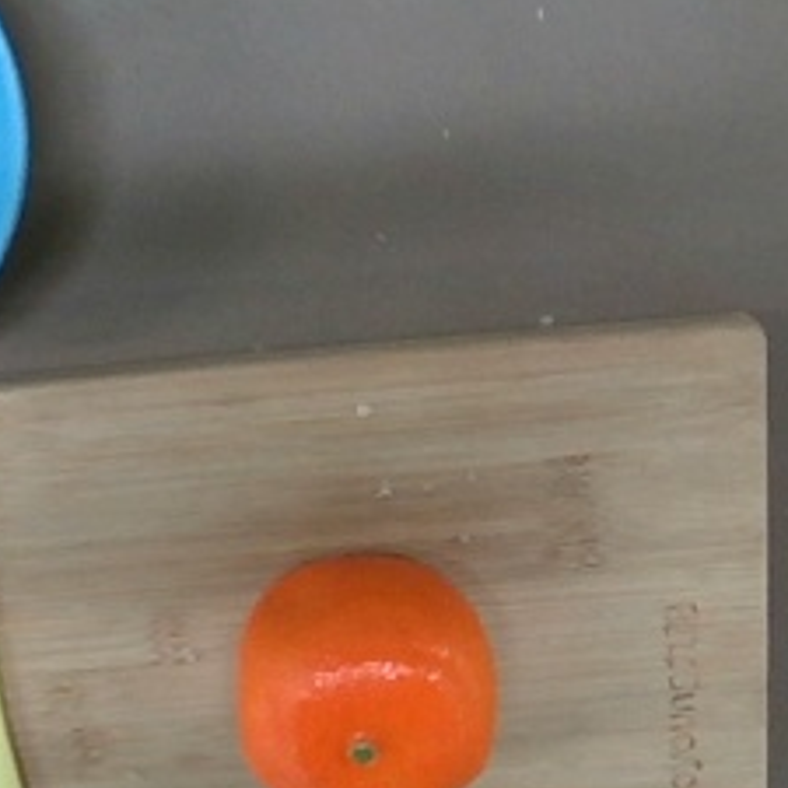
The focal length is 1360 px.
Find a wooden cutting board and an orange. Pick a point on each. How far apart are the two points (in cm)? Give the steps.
Wooden cutting board: pixel (565, 488), depth ≈ 39.6 cm
Orange: pixel (362, 691), depth ≈ 35.1 cm
Offset across the image ≈ 7.8 cm
Depth offset = 39.6 − 35.1 = 4.5 cm
Distance = √(offset across the image² + depth offset²) = √(7.8² + 4.5²) = 9.0 cm
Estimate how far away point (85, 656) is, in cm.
41.3
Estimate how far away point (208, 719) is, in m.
0.418
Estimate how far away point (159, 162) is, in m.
0.387
